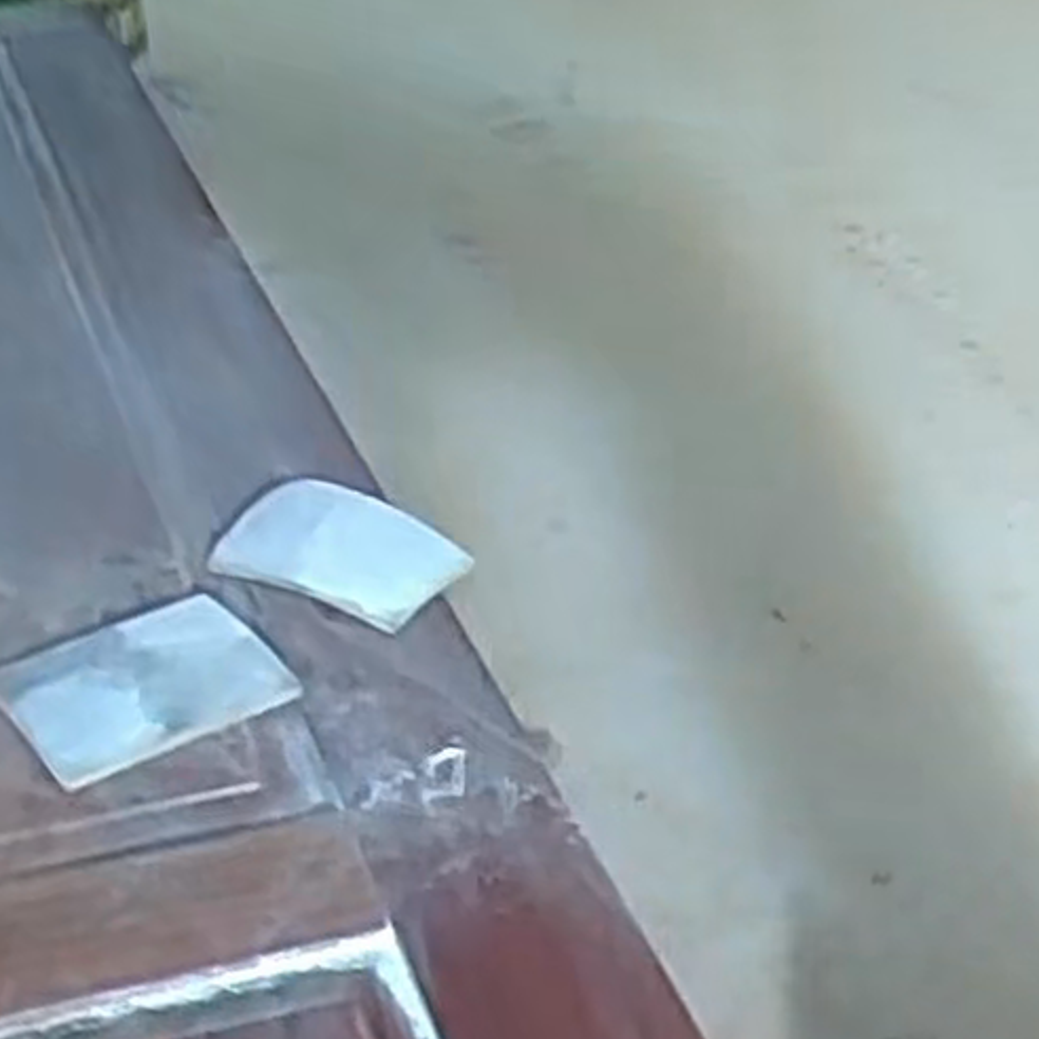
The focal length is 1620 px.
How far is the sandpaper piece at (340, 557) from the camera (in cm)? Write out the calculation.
Edge pixels: (238, 516), (448, 588)
Actual span ≈ 9.6 cm
Span in the image = √((448 − 238)² + (588 − 516)²) = 222 px
Depth = focal length × actual span ÷ span in the image = 1620 × 9.6 ÷ 222 = 70.1 cm
